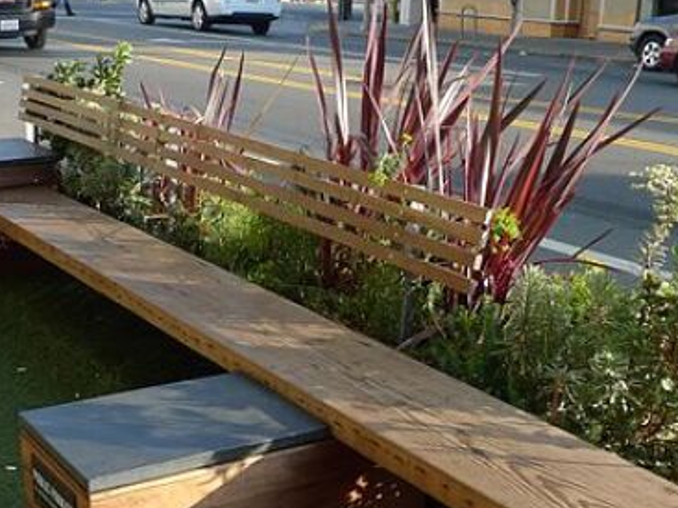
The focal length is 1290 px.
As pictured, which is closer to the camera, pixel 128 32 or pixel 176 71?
pixel 176 71

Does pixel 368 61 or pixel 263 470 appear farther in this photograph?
pixel 368 61

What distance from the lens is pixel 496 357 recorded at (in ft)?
13.9

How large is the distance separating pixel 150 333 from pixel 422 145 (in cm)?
184

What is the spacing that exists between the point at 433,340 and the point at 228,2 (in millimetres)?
27546

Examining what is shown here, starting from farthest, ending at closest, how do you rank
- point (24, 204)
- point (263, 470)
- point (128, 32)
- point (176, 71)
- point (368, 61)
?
point (128, 32) → point (176, 71) → point (24, 204) → point (368, 61) → point (263, 470)

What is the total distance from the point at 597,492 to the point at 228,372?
158 centimetres

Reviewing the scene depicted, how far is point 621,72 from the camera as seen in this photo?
81.7ft

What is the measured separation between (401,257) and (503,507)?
5.08 ft

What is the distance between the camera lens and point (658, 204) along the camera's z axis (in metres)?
4.05

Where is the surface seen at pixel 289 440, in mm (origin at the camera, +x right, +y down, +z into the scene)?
(-143, 533, 3647)

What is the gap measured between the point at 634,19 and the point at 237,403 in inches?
1223

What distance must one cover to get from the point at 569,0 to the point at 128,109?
3010 centimetres

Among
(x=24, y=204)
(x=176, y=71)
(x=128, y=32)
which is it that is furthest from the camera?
(x=128, y=32)

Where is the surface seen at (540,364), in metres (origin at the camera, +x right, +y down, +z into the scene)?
(0.63, 0.35, 4.05)

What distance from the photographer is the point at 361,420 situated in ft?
12.0

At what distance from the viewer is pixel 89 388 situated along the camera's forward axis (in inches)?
214

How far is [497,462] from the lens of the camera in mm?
3394

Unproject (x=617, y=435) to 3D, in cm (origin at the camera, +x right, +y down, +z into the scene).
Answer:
(80, 52, 370)

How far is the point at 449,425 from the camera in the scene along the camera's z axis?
3659 mm

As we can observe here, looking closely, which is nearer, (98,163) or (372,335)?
(372,335)

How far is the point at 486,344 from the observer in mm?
4266

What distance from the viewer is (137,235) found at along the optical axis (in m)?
6.18
